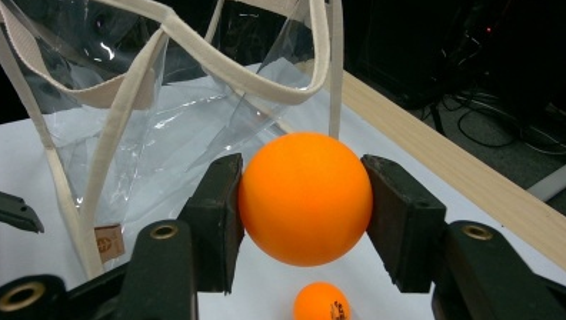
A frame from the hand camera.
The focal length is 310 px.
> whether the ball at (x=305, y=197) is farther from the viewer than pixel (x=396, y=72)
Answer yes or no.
No
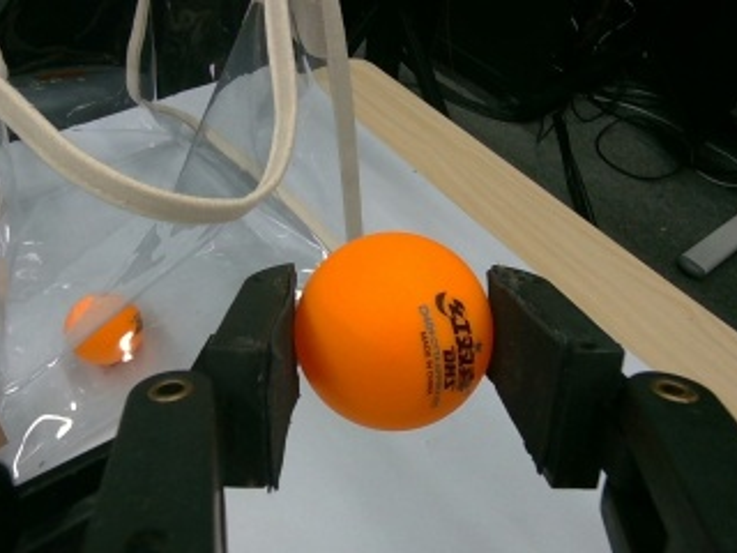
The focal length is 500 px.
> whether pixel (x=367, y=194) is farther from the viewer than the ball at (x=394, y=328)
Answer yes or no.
Yes
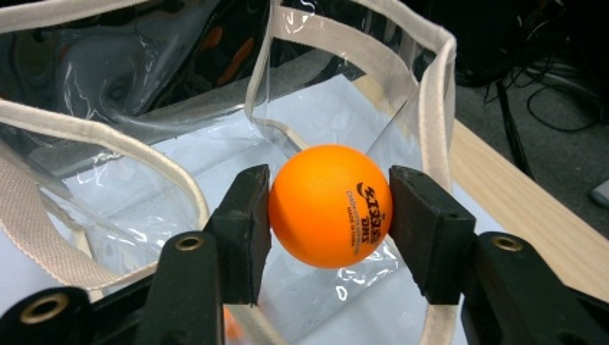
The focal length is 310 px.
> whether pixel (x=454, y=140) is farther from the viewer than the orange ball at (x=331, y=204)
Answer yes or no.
Yes
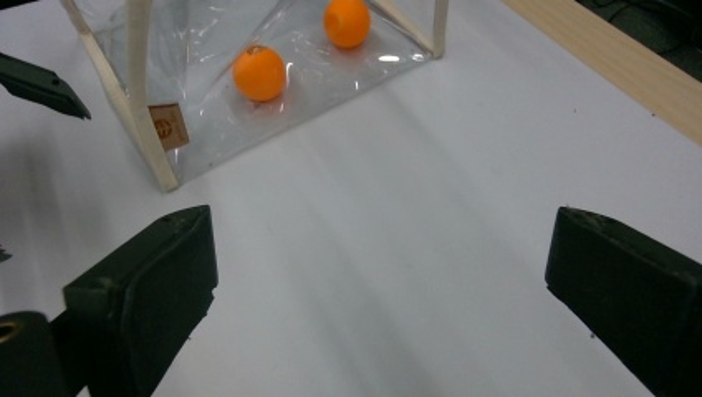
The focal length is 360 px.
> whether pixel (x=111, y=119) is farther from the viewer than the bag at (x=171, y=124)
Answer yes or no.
Yes
